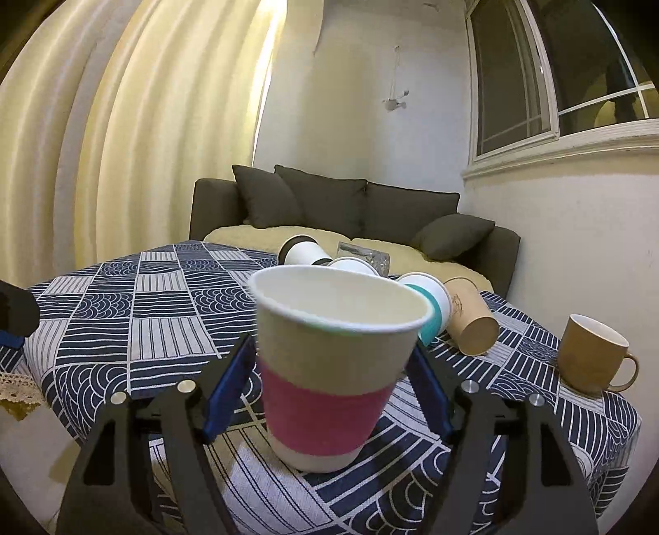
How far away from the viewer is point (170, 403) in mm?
60

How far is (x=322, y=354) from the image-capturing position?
0.069 meters

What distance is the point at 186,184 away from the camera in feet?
3.413

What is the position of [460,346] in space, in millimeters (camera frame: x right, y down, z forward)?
(139, 75, 229)

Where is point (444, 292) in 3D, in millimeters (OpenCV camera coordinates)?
(115, 18, 229)

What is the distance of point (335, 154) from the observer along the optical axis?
1408 mm

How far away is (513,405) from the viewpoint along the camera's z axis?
63 millimetres

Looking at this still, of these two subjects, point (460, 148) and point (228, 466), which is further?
point (460, 148)

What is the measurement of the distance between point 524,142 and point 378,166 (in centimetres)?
86.2

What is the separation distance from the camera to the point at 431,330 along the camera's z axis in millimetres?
196

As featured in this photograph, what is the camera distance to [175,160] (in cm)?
91.3

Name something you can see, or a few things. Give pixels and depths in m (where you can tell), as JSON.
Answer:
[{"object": "pink band", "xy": [330, 399]}, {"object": "brown mug", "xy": [593, 358]}, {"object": "sofa", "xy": [350, 214], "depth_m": 1.315}]

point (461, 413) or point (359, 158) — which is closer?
point (461, 413)

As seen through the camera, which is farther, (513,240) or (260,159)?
(260,159)

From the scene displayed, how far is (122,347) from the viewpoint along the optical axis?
0.146 meters

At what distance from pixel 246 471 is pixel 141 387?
8.7 cm

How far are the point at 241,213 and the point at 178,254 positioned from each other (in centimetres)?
70.1

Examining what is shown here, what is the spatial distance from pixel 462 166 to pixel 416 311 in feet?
5.264
